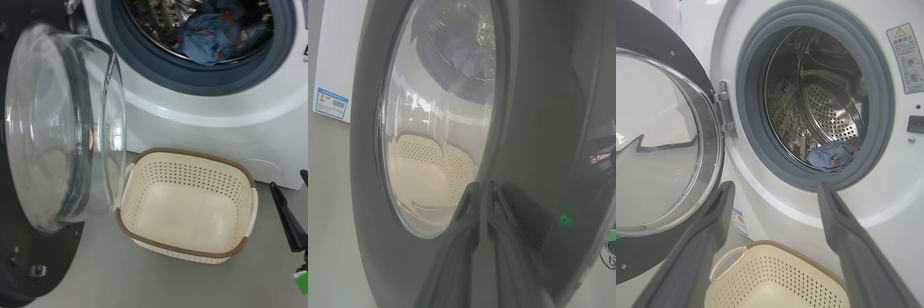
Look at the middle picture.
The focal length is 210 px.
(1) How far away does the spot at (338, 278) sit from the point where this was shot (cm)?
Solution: About 52.3 centimetres from the camera.
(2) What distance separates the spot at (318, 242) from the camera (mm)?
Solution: It's about 543 millimetres away.
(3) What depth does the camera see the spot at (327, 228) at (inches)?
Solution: Its depth is about 22.4 inches.
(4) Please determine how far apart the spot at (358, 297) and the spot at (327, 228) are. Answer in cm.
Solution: approx 19.1 centimetres
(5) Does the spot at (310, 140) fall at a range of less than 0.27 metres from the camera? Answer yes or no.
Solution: No
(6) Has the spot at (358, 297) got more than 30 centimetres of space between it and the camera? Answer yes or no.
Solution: Yes
